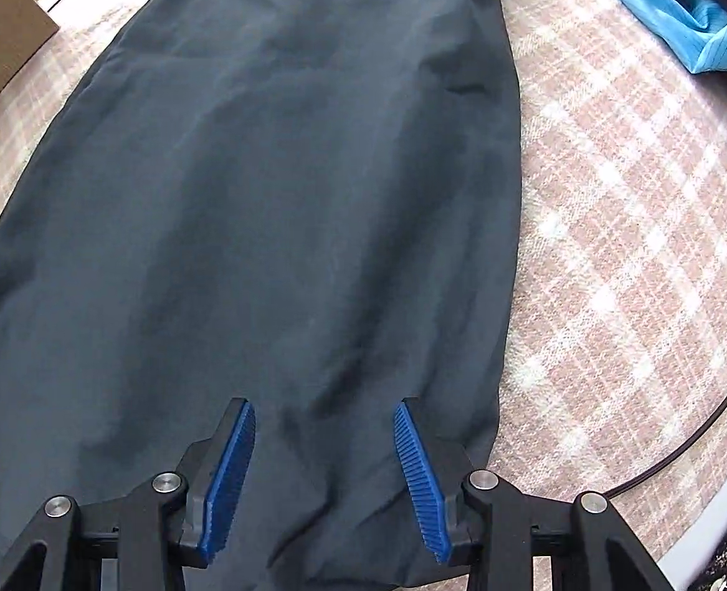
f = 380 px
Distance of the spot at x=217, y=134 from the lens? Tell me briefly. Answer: Measured from the camera, the spot at x=217, y=134 is 0.162m away.
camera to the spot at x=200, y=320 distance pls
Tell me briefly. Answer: The spot at x=200, y=320 has a depth from the camera of 0.151m.
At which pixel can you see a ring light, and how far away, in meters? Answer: There isn't a ring light in this view.
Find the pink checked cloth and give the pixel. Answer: x=637, y=270
